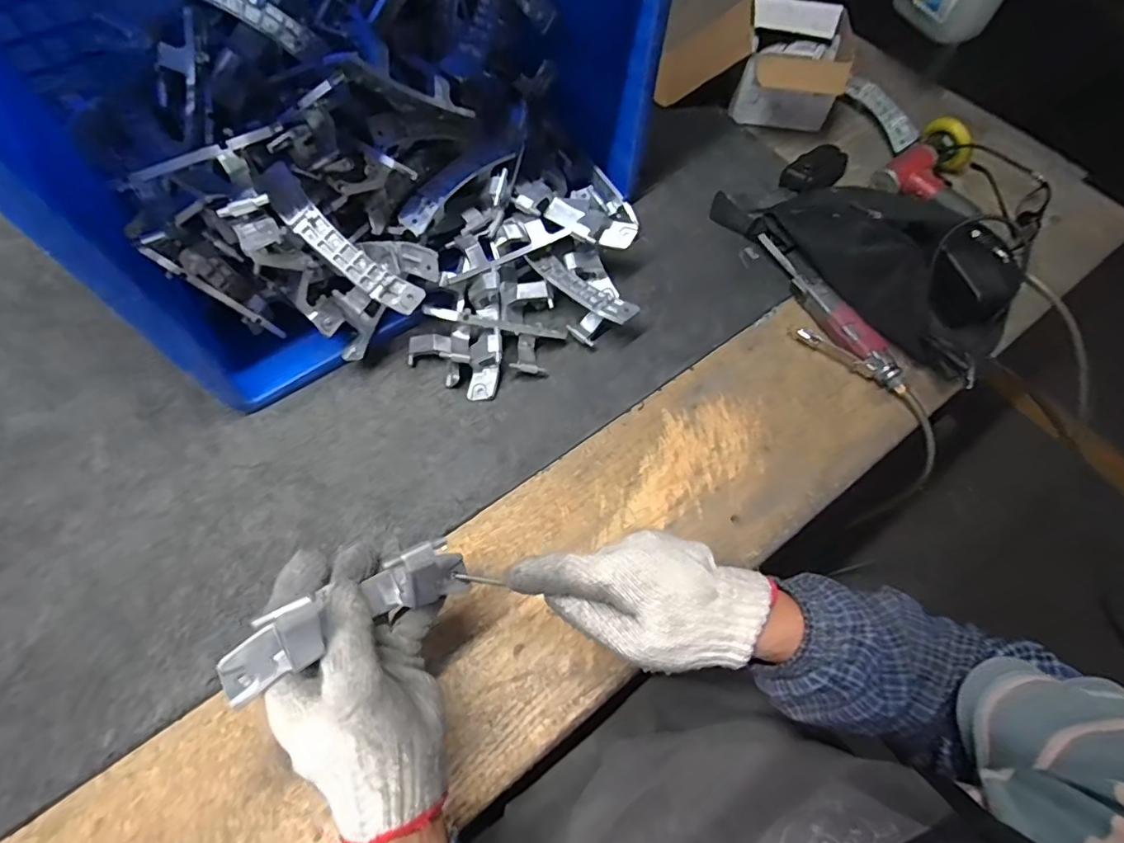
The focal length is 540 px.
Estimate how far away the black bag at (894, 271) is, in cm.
62.3
